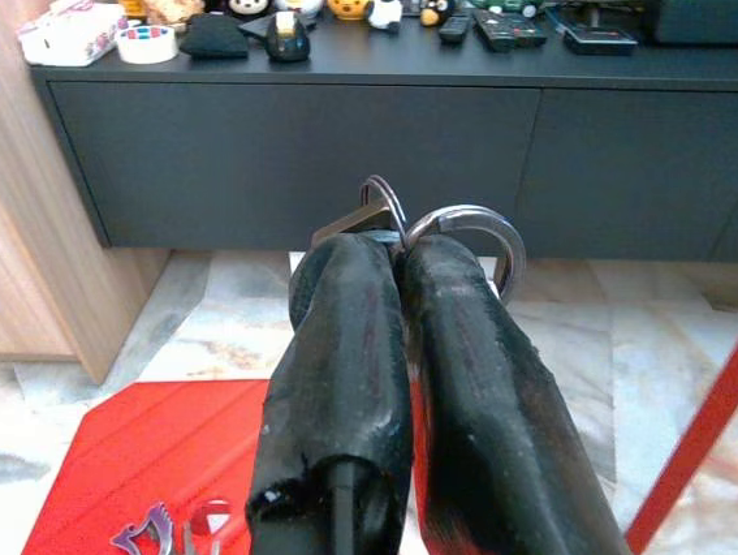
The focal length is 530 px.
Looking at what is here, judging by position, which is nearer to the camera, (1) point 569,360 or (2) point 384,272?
(2) point 384,272

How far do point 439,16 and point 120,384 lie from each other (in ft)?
3.114

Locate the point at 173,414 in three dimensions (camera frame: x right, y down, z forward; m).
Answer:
(-0.170, 0.119, 0.452)

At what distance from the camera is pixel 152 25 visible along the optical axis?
2.788 ft

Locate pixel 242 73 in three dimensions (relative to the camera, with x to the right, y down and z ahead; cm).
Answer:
(-19.7, -31.6, 80.2)

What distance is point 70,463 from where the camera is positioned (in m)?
0.419

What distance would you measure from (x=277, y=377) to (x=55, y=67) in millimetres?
935

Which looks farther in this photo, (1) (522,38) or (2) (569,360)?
(2) (569,360)

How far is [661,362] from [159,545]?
3.355ft

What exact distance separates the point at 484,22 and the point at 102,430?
0.892m

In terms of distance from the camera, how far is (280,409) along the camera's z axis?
0.203 feet

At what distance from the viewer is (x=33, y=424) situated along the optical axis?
0.964m

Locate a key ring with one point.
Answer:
(473, 233)

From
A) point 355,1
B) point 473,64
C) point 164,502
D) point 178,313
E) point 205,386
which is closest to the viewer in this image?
point 164,502

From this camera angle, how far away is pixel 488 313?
0.068m

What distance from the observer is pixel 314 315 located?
0.067m

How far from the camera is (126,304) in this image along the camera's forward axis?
3.671ft

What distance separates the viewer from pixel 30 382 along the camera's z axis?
1.041 m
